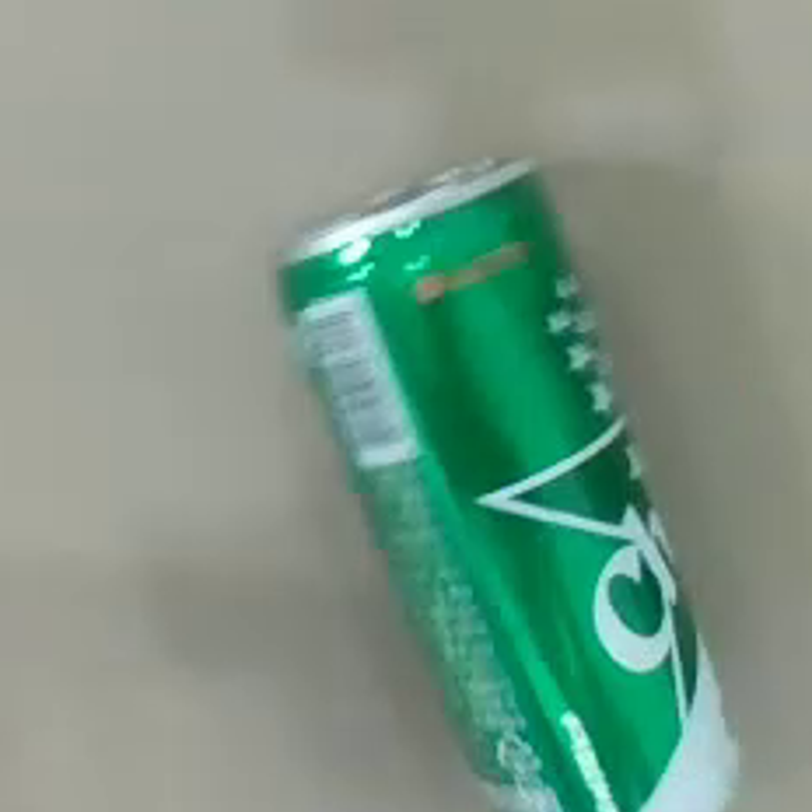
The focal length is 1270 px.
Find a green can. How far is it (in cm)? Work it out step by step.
Location: (449, 348)
Edge pixels: (392, 578), (642, 486)
Span in pixels = √((642 - 392)² + (578 - 486)²) = 266 px
Actual span ≈ 4.9 cm
Distance = focal length × actual span / span in pixels = 1270 × 4.9 / 266 = 23.4 cm
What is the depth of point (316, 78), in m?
0.237
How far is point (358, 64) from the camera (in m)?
0.237
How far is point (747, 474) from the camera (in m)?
0.264
